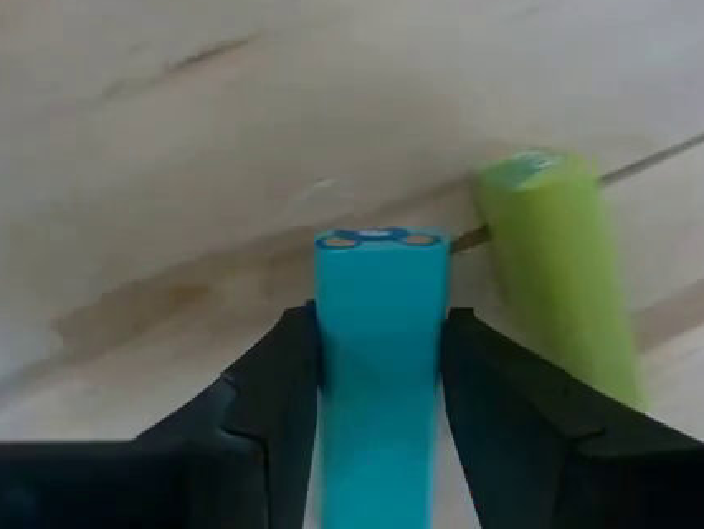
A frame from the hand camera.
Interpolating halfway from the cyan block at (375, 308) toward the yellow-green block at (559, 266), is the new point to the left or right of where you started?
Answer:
Right.
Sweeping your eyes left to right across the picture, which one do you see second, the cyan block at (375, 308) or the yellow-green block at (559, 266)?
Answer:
The yellow-green block.
